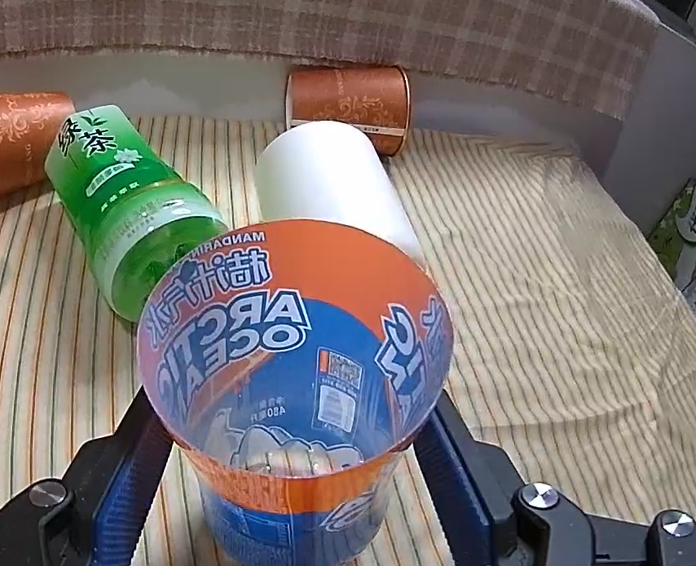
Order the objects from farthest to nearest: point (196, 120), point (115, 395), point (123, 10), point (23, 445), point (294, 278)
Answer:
1. point (196, 120)
2. point (123, 10)
3. point (115, 395)
4. point (23, 445)
5. point (294, 278)

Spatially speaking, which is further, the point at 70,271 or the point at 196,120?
the point at 196,120

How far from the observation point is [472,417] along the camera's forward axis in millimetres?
242

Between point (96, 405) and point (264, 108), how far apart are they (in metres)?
0.254

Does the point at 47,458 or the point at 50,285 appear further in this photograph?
the point at 50,285

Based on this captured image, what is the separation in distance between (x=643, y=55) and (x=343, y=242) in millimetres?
490

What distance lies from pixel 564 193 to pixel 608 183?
24.1cm

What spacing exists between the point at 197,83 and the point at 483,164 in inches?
9.56

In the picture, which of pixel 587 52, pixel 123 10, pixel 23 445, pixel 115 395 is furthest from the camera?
pixel 587 52

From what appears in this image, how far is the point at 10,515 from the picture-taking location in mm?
61

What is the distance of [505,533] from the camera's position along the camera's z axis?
2.84 inches

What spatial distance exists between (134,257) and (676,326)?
401 millimetres

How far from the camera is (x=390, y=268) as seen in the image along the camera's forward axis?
11.9cm

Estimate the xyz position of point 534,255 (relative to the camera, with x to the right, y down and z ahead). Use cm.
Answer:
(13.7, -1.9, 35.1)

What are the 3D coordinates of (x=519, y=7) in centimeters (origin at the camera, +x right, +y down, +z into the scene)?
(14.7, -22.2, 35.0)

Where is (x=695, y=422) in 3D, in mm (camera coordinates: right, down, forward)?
(250, 99, 284)

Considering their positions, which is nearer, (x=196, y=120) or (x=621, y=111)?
(x=196, y=120)

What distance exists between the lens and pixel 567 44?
1.281ft

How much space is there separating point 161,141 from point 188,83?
4.7 cm

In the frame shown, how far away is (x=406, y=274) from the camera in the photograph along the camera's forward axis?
117mm

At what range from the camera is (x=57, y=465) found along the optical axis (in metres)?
0.167

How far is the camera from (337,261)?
12.4cm

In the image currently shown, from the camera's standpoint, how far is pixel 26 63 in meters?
0.258
